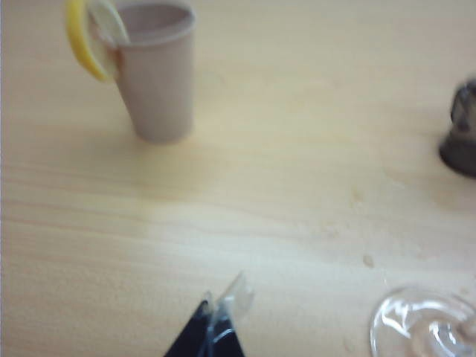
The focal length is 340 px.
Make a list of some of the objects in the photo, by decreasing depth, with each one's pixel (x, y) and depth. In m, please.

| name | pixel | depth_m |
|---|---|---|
| pink cup | [155, 79] | 0.247 |
| lemon slice | [95, 28] | 0.214 |

